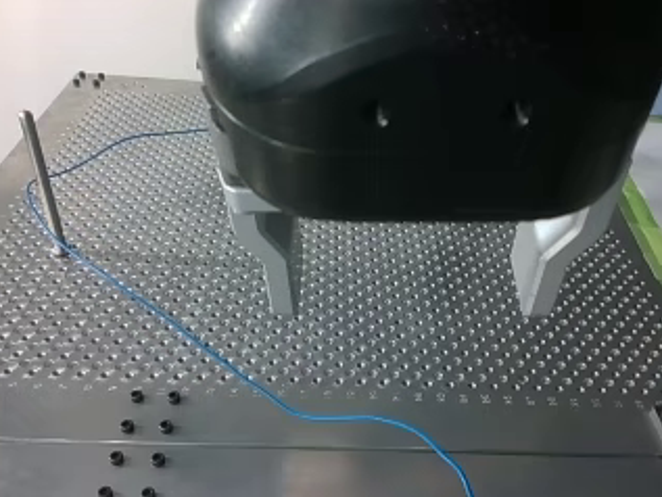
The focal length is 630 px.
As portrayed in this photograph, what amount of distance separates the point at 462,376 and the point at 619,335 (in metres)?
0.182

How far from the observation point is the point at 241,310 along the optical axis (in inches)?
24.67

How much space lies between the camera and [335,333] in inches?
23.93

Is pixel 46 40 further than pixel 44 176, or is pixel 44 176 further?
pixel 46 40

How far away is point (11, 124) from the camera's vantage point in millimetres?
1631

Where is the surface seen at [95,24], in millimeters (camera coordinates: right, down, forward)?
(-526, -501, 1471)

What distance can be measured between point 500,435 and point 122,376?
1.063ft

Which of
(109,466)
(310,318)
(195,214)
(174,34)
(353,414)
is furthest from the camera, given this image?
(174,34)

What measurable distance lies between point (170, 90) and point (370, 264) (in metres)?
0.526

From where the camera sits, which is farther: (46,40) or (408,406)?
(46,40)

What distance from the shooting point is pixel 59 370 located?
1.818 ft

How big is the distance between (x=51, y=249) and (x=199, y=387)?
26.0 centimetres

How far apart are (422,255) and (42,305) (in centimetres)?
39.2

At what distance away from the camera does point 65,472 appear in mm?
474

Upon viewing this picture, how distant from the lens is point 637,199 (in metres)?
0.847

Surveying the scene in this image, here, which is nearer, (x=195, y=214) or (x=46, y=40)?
(x=195, y=214)

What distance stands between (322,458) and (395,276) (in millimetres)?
244

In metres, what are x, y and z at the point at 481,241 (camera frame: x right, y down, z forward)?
(0.179, -0.009, 0.749)

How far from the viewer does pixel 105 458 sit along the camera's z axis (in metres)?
0.485

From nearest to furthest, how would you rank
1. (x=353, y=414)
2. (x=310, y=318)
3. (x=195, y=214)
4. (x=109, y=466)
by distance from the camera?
(x=109, y=466) < (x=353, y=414) < (x=310, y=318) < (x=195, y=214)

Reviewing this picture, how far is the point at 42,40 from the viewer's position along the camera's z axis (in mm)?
1498

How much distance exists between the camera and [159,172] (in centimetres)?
83.0

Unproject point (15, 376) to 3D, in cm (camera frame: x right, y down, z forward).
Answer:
(-26.4, 10.8, 54.6)
